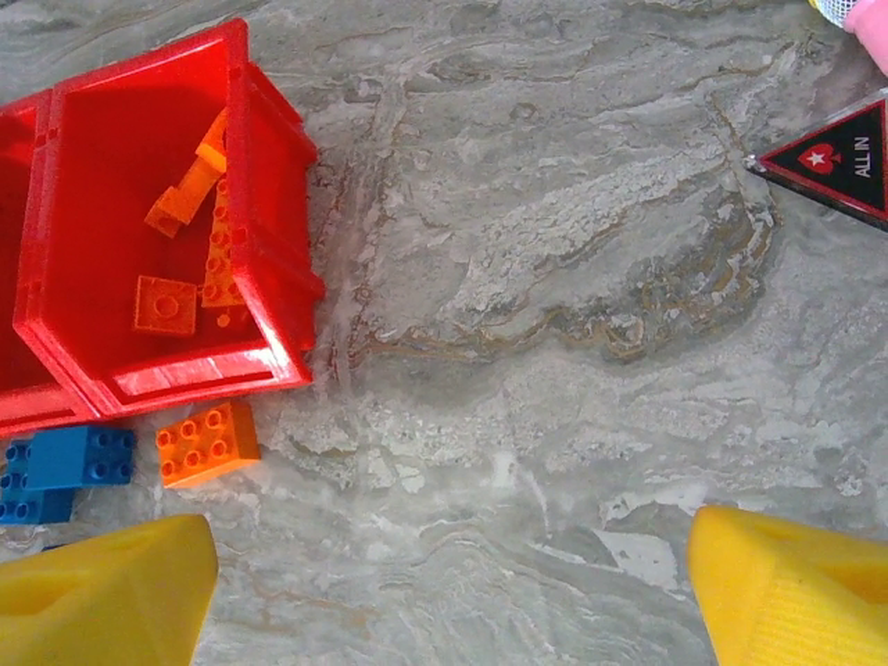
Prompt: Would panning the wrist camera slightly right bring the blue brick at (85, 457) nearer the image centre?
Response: no

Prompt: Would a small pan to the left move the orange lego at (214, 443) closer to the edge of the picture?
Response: no

